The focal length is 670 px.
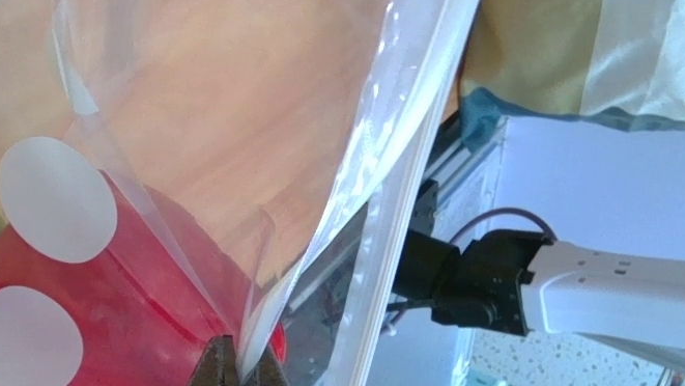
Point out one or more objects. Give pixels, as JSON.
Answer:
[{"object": "zipper strip", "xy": [425, 153]}, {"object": "red pepper", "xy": [109, 340]}]

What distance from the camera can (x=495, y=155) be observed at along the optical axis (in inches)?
34.38

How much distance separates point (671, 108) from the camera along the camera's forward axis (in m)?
0.632

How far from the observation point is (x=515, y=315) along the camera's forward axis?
572 mm

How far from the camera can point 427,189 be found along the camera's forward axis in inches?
27.42

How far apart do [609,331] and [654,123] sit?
231 mm

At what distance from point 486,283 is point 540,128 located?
0.336 metres

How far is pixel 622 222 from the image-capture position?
0.855m

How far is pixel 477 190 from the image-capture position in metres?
0.852

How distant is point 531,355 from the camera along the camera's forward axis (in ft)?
9.244

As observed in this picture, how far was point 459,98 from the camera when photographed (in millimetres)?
718

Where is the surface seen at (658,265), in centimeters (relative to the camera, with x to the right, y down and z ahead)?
(23.2, 5.5, 53.3)

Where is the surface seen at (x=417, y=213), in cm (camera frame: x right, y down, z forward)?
(7.2, 2.1, 68.9)
